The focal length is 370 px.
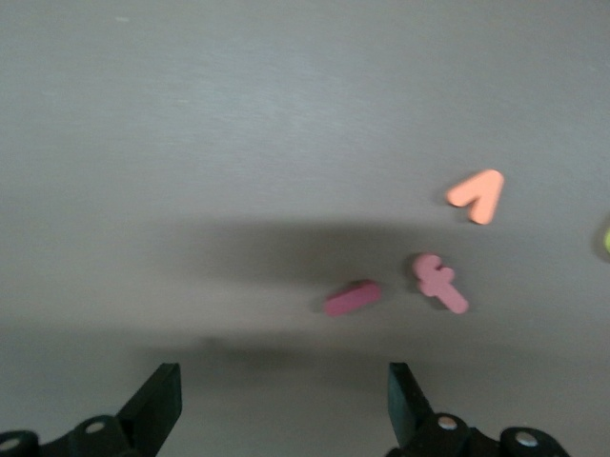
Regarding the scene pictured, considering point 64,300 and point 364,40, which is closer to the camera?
point 364,40

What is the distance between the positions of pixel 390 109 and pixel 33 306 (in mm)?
206

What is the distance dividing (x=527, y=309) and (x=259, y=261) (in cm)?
13.8

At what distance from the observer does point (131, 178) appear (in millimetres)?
180

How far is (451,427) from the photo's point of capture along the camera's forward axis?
10.2 cm

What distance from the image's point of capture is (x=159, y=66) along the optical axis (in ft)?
0.565

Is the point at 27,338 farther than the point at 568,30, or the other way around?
the point at 27,338

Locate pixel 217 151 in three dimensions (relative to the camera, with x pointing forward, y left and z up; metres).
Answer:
(0.177, 0.043, 0.039)

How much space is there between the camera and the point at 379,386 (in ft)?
0.634

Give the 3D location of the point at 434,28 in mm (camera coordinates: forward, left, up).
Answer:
(168, -58, 94)

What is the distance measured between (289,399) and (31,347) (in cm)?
13.9

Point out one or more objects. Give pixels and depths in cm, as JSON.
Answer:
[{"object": "pinkish-red letter", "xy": [438, 283], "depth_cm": 18.0}]

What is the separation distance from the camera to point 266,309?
0.188 metres

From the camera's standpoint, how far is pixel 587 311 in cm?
18.6

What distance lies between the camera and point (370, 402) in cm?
19.5

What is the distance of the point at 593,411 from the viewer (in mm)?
194

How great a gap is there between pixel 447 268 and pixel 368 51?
0.358ft
